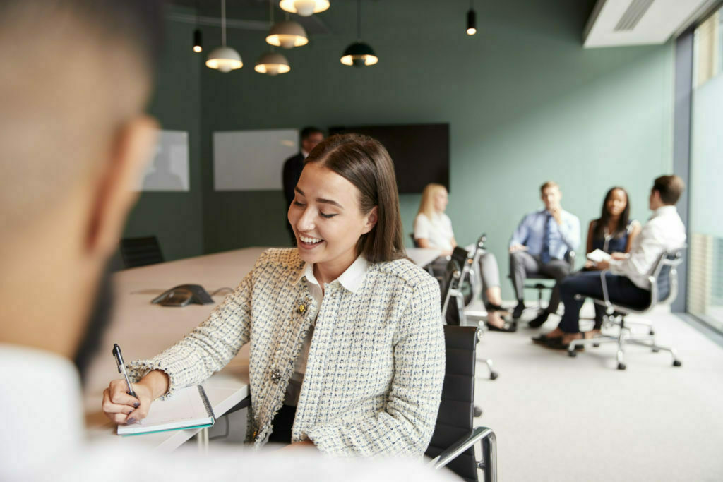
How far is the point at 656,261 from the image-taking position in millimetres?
3408

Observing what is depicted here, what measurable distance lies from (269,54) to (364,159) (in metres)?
3.08

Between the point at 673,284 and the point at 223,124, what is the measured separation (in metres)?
4.72

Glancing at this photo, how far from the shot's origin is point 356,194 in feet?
3.76

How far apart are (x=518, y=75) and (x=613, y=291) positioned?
2.85 metres

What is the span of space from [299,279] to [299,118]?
5076mm

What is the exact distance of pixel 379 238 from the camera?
1.23 meters

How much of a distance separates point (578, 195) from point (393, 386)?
4984 millimetres

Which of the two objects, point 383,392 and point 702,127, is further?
point 702,127

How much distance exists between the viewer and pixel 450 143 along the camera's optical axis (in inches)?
228

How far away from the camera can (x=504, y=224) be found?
18.8 ft

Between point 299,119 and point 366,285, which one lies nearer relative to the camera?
point 366,285

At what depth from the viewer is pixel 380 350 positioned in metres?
1.11

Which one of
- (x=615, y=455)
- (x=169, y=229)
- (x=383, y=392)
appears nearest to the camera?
(x=169, y=229)

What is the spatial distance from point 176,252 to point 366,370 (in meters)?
0.67

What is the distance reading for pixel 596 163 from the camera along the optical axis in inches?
217

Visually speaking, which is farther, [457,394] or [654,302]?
[654,302]

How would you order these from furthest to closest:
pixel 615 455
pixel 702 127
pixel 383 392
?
pixel 702 127 > pixel 615 455 > pixel 383 392

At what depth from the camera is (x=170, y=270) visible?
123 inches

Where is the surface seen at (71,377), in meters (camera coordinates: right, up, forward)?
(-0.12, -0.05, 0.22)

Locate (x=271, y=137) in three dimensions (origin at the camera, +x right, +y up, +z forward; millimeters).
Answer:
(-1013, 1168, 6117)

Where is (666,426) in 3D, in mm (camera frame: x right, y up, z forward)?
(1434, -874, 2559)

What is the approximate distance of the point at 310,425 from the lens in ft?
3.55
